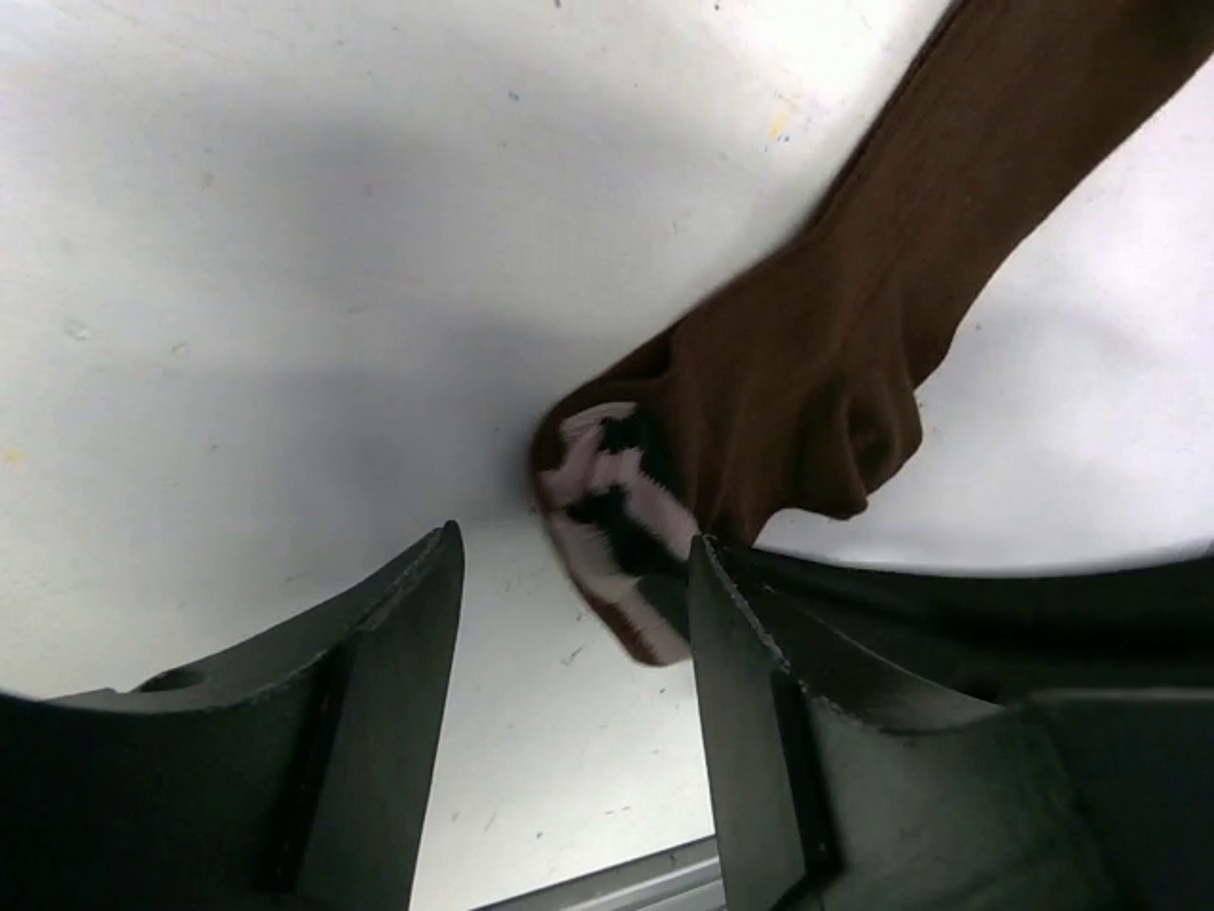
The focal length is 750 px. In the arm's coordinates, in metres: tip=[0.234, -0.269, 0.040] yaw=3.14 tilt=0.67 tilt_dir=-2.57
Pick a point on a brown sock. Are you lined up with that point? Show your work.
Brown sock: at (769, 403)
Where the gripper would land if it went straight down: (503, 476)
Gap right in the picture ≈ 0.075 m
Gap up in the picture ≈ 0.003 m
Picture right, in the arm's axes = (cos(yaw), sin(yaw)) = (cos(3.14), sin(3.14)) = (-1.000, 0.002)
Picture up, in the arm's axes = (-sin(yaw), cos(yaw)) = (-0.002, -1.000)
Move = gap right × picture right + gap up × picture up = 0.075 × (-1.000, 0.002) + 0.003 × (-0.002, -1.000) = (-0.075, -0.003) m
Target = tip + move = (0.234, -0.269) + (-0.075, -0.003) = (0.159, -0.272) m
Length of the move = √((-0.075)² + (-0.003)²) = 0.075 m
Lined up (within 0.02 m)? 0.075 ≥ 0.02, so no
